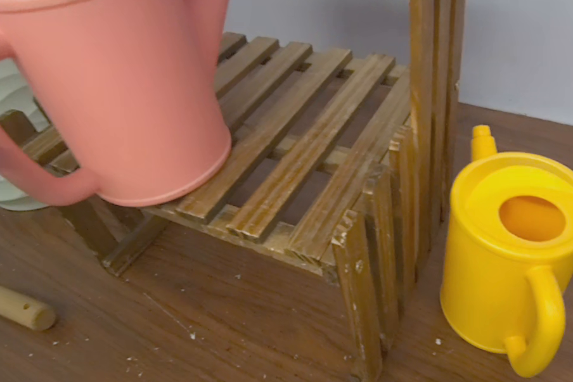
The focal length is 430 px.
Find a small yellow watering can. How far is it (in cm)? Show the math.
Pixel: (523, 206)
Edge pixels: (480, 348), (540, 156)
Size in the image = √((540 − 480)² + (348 − 156)²) = 201 px
Physical size ≈ 14.4 cm
Distance from the camera = focal length × physical size / size in the image = 430 × 14.4 / 201 = 30.8 cm
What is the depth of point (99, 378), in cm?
36.8
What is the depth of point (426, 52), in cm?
25.4
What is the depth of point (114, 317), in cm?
40.7
